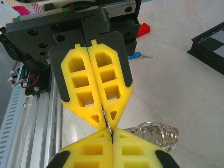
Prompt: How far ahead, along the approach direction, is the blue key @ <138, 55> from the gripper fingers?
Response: 32.1 cm.

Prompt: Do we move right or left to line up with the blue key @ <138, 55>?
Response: Right.

